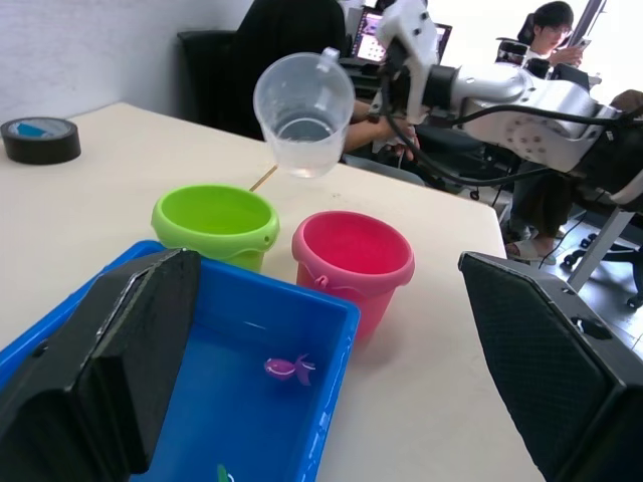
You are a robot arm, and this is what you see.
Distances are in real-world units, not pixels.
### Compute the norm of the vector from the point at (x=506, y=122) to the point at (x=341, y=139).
about 14.8 cm

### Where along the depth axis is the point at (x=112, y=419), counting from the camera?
about 6.1 cm

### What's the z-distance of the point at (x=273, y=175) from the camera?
about 66.3 cm

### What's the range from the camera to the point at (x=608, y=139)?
about 31.2 cm

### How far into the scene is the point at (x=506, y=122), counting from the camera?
about 34.2 cm

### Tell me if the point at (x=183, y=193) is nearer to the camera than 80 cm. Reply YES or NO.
YES

